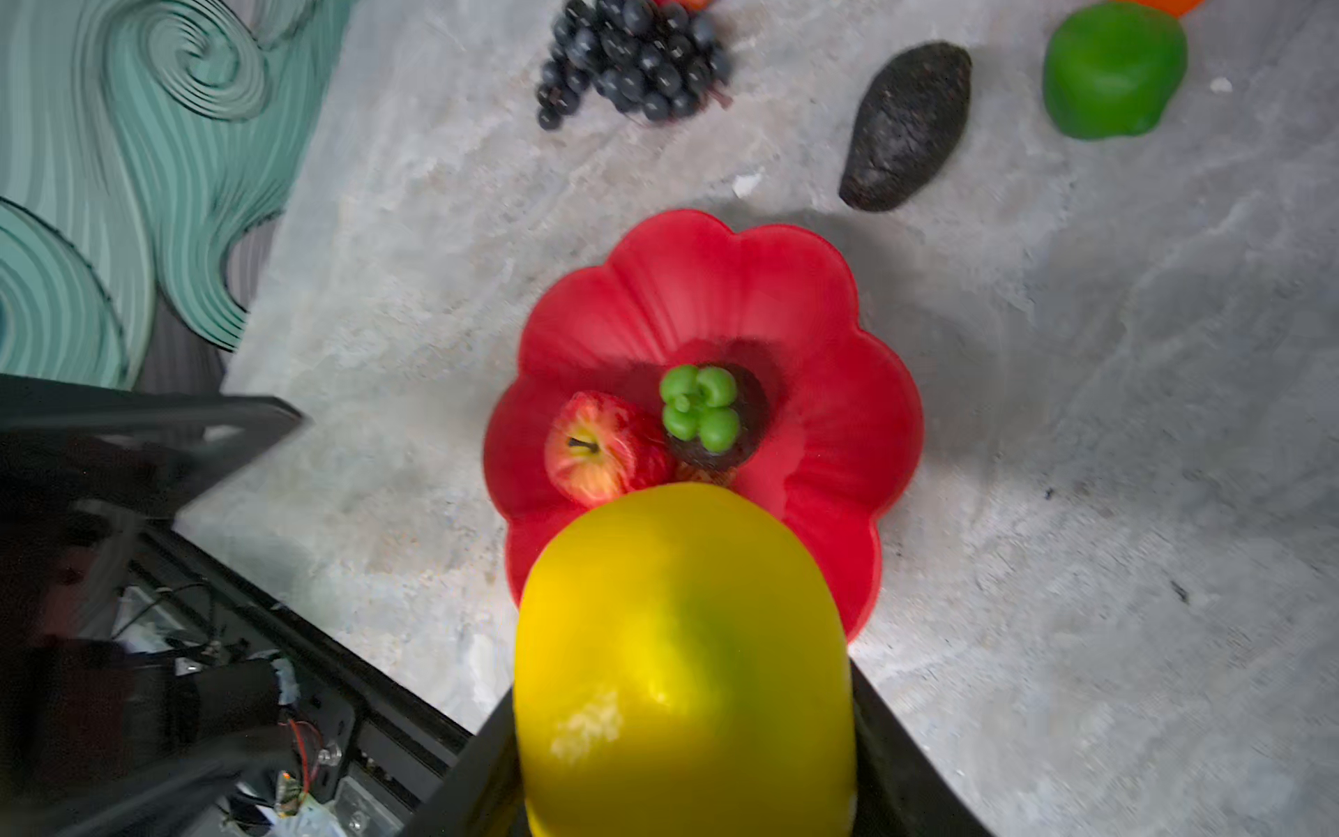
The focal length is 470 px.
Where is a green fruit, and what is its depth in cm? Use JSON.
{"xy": [1118, 50], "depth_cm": 21.7}
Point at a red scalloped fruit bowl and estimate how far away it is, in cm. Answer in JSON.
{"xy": [694, 294], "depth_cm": 30.2}
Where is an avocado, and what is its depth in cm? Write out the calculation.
Location: (913, 106)
Edge pixels: (856, 115), (959, 139)
Size in the image = √((959 − 856)² + (139 − 115)²) = 106 px
Actual size ≈ 5.4 cm
Distance from the camera = focal length × actual size / size in the image = 470 × 5.4 / 106 = 23.9 cm
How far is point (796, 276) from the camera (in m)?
0.261
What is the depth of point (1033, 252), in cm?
25.5
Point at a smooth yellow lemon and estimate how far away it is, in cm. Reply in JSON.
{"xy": [685, 725], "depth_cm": 5.7}
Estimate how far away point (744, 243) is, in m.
0.267
